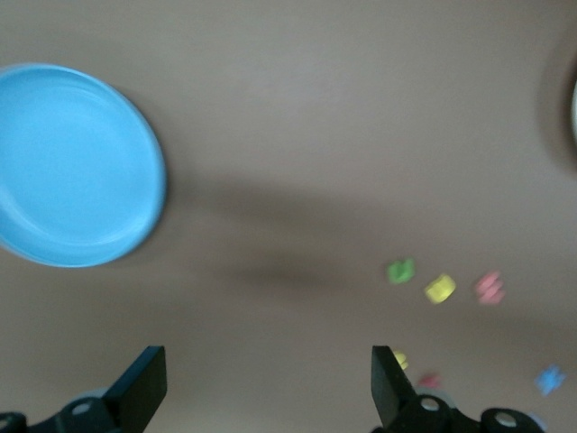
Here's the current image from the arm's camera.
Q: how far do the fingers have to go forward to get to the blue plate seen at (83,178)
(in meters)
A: 0.206 meters.
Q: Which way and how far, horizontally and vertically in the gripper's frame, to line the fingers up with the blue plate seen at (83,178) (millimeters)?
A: Go 207 millimeters left and 89 millimeters up.
